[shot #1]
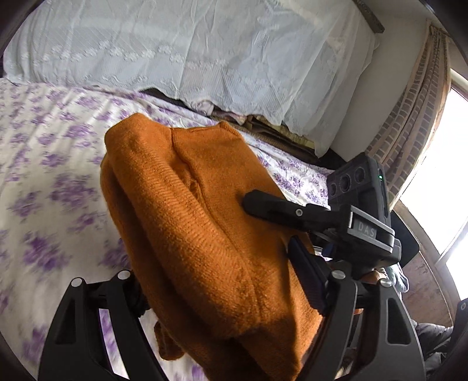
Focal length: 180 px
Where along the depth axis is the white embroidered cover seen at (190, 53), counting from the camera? About 49.2 centimeters
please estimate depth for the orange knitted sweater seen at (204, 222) About 9.2 centimeters
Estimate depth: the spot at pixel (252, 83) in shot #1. About 61.1 centimeters
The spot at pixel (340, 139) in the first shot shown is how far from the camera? About 92.5 centimeters
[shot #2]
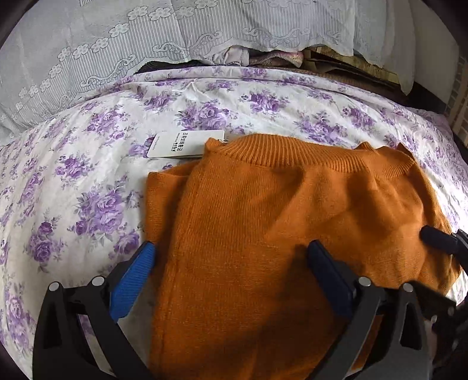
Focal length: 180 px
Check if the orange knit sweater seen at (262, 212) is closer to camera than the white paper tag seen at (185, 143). Yes
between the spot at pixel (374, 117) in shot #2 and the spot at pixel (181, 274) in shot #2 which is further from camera The spot at pixel (374, 117) in shot #2
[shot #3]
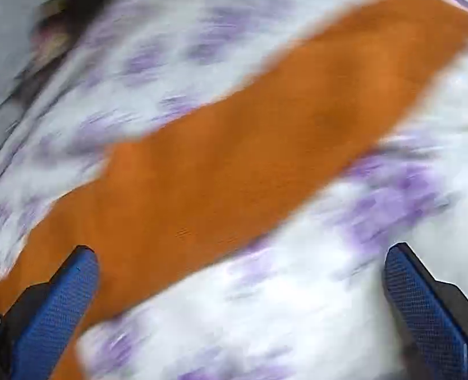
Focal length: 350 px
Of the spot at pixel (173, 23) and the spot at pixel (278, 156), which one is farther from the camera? The spot at pixel (173, 23)
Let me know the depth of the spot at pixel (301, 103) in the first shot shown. About 70.8 centimeters
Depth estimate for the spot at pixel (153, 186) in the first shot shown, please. About 8.4 centimeters
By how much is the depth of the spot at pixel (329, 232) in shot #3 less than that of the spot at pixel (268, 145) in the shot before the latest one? 2.4 centimeters
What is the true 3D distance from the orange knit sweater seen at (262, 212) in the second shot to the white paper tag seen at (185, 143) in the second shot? About 12.3 centimeters
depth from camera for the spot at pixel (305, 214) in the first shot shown About 11.8 centimeters
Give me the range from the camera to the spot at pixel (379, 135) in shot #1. About 69.6 centimeters
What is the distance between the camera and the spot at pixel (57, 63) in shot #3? About 55.9 centimeters
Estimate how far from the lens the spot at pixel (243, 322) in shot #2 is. About 7.4 centimeters
